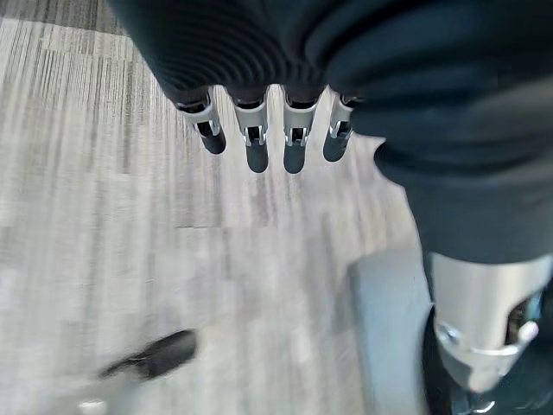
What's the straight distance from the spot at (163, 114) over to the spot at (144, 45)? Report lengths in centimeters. 63.9 centimeters
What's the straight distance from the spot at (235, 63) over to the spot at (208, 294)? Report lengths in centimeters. 54.0 centimeters
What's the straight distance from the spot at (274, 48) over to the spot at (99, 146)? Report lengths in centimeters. 62.6 centimeters
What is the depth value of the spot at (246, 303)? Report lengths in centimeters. 57.8 centimeters
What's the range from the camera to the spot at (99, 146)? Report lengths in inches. 21.9 inches
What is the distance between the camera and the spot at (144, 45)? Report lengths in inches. 2.6 inches
